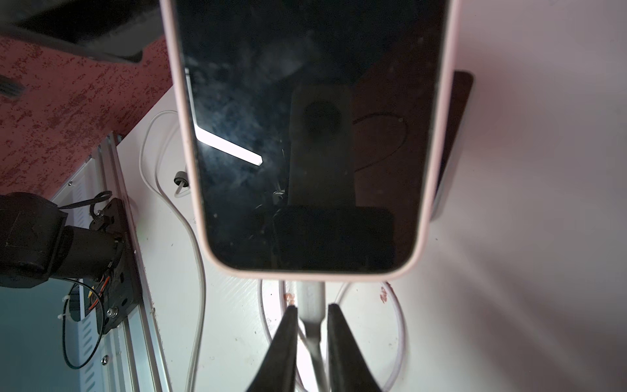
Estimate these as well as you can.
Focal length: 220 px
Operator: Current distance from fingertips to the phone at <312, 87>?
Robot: 3.3 inches
